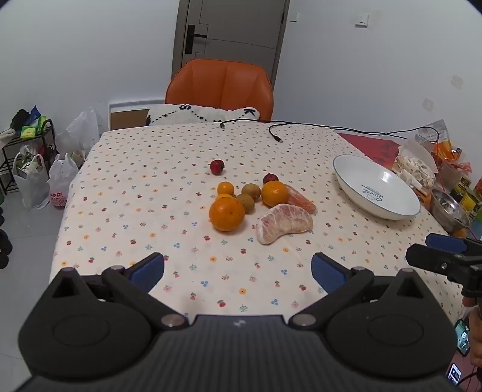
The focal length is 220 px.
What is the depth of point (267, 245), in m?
0.270
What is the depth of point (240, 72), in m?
0.910
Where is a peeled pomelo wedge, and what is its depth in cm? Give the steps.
Pixel: (283, 222)
Edges: (276, 205), (286, 234)
Size in pixels = √((286 − 276)² + (234 − 205)²) = 31 px
Actual size ≈ 4.1 cm
Distance = focal length × actual size ÷ size in pixels = 220 × 4.1 ÷ 31 = 29.1 cm
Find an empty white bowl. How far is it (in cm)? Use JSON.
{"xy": [377, 190], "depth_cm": 41.8}
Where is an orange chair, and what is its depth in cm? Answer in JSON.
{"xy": [220, 87], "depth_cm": 94.0}
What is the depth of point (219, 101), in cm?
96.9
